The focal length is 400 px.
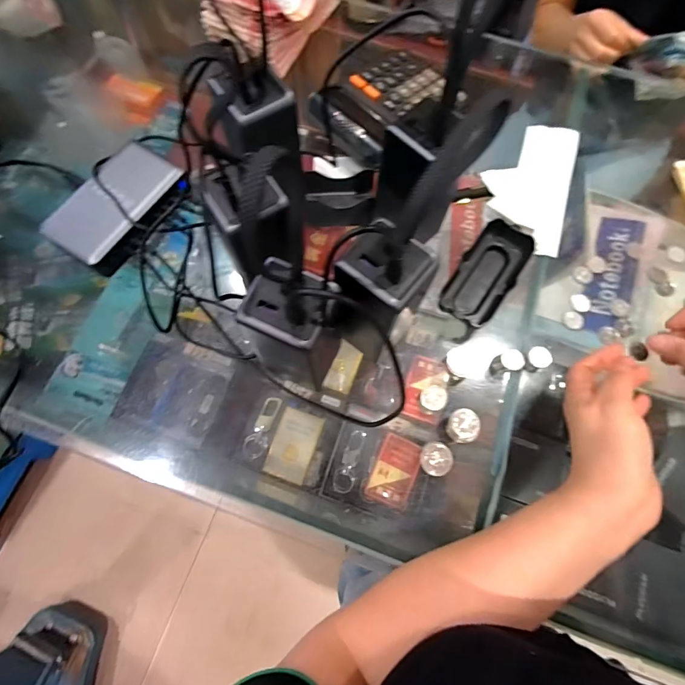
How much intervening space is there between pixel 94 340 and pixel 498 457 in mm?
509

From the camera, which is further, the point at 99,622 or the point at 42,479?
the point at 42,479

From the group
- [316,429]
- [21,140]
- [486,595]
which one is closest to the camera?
[486,595]

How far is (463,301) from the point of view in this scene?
0.38 meters

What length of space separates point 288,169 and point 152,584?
1.31 m

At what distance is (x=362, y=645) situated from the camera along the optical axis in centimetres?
25.7

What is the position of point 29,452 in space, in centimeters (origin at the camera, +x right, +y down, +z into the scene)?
(-95.6, 33.6, 121.1)

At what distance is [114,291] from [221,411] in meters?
0.21

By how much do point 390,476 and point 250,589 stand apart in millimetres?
909

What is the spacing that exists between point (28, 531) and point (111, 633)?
40.5 centimetres

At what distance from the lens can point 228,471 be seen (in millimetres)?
522

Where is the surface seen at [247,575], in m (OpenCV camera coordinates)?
(-0.278, 0.683, 1.163)

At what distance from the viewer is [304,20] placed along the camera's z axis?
456 millimetres

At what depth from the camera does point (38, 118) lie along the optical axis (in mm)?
604

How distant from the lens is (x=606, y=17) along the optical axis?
598 millimetres

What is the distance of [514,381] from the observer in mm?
362

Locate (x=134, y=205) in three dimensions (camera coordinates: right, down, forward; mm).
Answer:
(-196, -129, 373)

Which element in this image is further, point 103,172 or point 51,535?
point 51,535

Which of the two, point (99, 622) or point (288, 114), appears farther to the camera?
point (99, 622)

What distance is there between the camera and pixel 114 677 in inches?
42.81

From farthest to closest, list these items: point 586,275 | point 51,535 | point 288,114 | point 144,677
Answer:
point 51,535
point 144,677
point 586,275
point 288,114

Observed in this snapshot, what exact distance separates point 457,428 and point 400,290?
0.14m

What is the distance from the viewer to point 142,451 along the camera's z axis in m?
0.53
